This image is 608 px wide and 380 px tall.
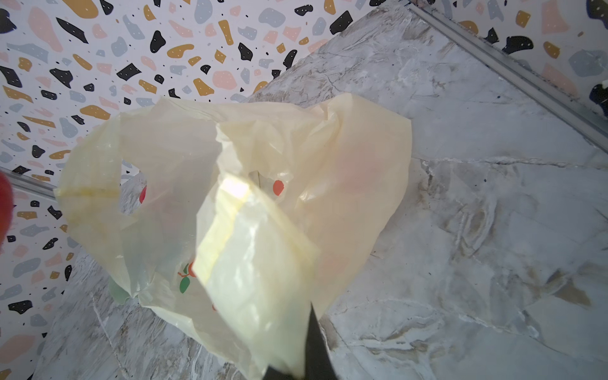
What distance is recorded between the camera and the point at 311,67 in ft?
1.717

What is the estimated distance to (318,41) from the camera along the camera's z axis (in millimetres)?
556

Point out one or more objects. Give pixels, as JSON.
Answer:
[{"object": "crinkled bag", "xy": [262, 164]}]

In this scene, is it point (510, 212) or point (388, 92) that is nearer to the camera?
point (510, 212)

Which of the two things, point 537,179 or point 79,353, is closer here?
point 537,179

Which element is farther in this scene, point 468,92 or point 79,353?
point 79,353

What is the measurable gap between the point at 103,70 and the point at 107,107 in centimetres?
9.9

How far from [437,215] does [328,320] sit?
184 mm

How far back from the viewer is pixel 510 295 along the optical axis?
206mm

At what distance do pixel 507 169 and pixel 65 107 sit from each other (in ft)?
3.016

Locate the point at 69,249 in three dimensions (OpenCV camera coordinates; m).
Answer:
(-0.773, 0.191, 0.714)

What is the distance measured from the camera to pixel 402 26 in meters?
0.436

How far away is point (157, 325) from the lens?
0.398m

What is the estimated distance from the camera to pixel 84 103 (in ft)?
1.804

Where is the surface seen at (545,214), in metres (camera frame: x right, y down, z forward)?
(0.255, 0.025, 0.220)

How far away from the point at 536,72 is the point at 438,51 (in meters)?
0.141

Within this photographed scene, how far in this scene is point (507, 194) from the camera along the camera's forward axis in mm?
241

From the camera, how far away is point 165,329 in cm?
38.5
